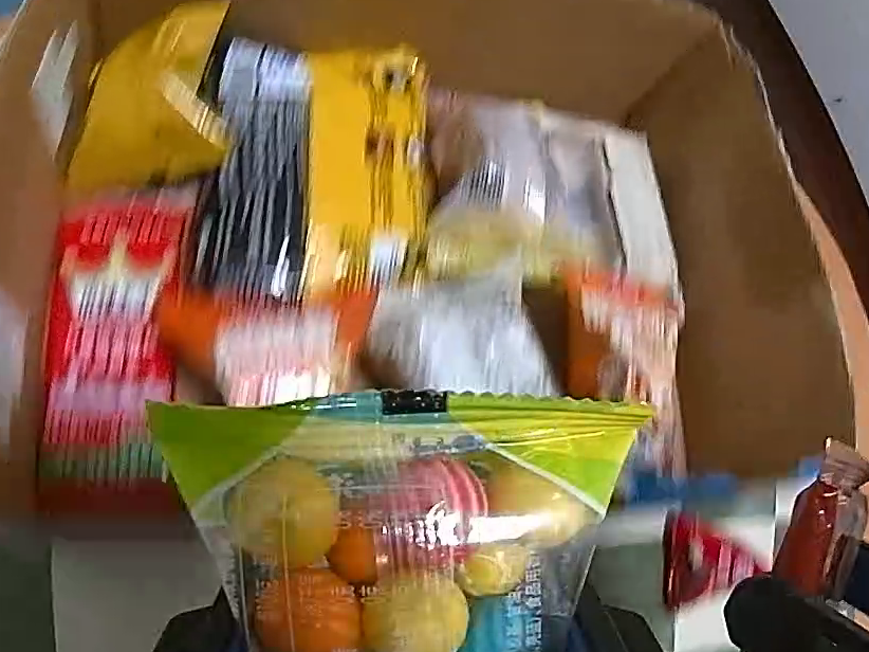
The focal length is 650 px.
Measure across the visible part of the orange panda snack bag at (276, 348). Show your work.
Actual size ≈ 7.1 cm
Endpoints: (168, 347), (358, 349)
Size in the image = √((358 − 168)² + (349 − 347)²) = 190 px
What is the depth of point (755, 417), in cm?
28.3
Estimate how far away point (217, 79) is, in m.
0.252
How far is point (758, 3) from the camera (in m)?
1.627
